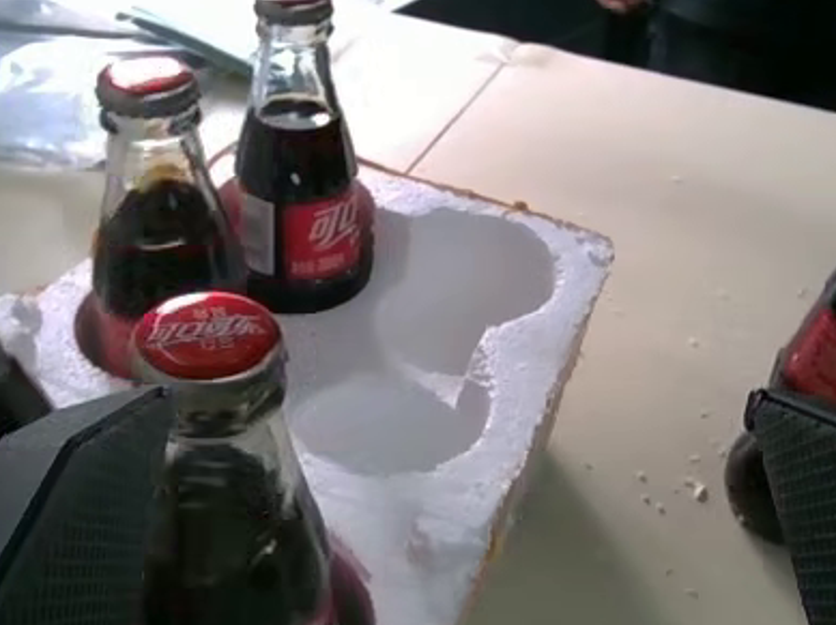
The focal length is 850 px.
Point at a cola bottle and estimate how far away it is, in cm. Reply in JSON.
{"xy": [301, 207], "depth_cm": 31.0}
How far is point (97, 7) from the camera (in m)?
0.66
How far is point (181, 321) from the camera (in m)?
0.15
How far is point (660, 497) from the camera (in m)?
0.36
